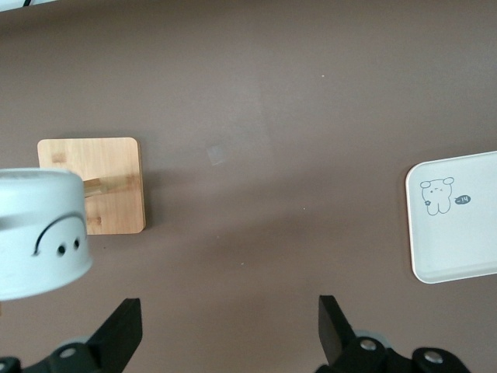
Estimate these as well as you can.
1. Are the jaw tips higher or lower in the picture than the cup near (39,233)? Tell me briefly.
In the picture, the jaw tips appear lower than the cup near (39,233).
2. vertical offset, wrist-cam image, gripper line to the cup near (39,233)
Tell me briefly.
0.9 inches up relative to the gripper axis.
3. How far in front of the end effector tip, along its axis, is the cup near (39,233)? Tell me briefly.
2.6 inches forward.
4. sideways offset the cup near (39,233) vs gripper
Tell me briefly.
For the cup near (39,233): 6.0 inches to the left.
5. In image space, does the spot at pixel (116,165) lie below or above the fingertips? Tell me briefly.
In the picture, the spot at pixel (116,165) is above the fingertips.
